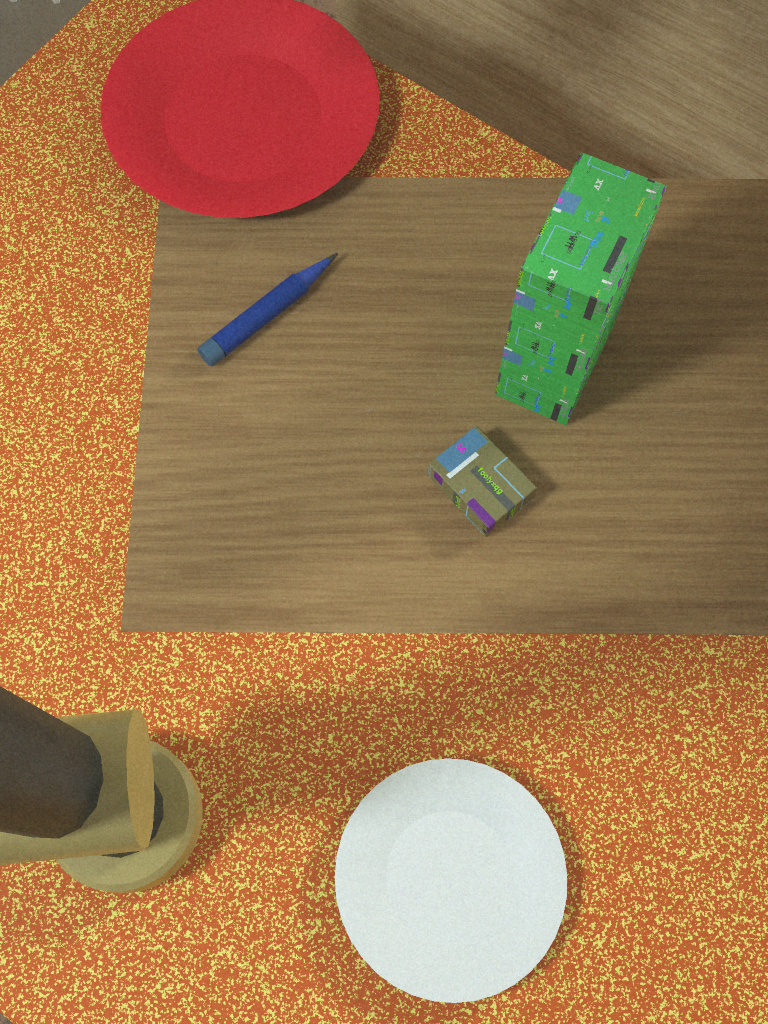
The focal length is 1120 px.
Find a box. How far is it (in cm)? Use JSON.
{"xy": [481, 481], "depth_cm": 81.3}
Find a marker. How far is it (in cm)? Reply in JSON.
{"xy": [261, 313], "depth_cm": 86.9}
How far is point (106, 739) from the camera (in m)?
0.573
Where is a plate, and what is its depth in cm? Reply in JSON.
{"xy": [451, 880], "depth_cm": 73.4}
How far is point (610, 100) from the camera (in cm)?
123.5
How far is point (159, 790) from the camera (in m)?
0.724
